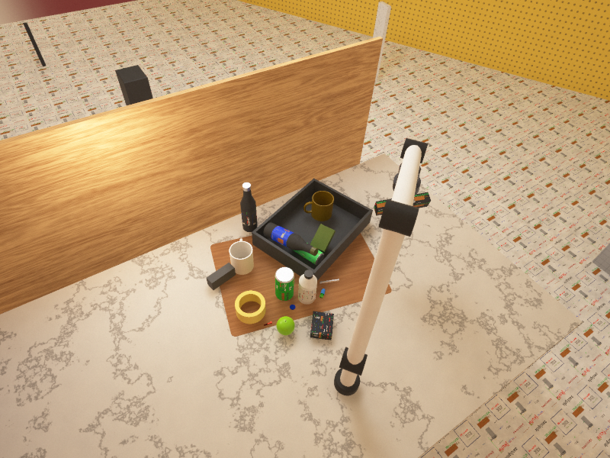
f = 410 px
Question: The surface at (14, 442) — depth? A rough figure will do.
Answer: Its depth is about 1.1 m.

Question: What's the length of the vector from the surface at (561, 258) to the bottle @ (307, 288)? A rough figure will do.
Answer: Somewhere around 1.9 m.

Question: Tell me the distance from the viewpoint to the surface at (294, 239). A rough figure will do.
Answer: Estimated at 1.5 m.

